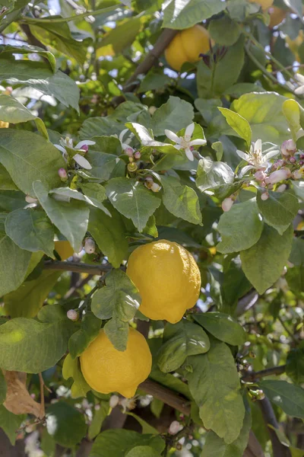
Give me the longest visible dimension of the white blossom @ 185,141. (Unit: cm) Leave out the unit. 3.7
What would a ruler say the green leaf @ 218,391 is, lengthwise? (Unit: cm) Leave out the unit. 10.9
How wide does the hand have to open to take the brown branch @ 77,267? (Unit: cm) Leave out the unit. 1.0
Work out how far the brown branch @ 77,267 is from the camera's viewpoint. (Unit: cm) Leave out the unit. 96.4
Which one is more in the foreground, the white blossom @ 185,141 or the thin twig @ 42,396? white blossom
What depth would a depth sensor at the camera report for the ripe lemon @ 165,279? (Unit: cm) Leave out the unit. 81.7
